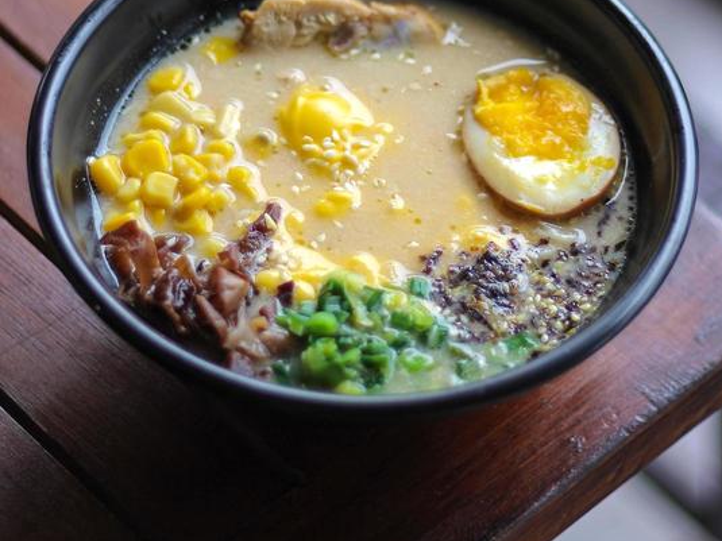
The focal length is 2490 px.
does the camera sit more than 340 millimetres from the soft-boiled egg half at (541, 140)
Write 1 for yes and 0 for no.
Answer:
1
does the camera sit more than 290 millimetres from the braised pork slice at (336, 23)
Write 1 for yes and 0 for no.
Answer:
1
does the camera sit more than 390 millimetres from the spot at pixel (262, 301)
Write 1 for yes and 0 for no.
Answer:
1
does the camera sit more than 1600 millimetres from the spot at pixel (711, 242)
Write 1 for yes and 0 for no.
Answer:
0
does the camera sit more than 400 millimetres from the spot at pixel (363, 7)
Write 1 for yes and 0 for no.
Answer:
1
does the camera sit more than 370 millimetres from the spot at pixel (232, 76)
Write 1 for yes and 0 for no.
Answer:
1
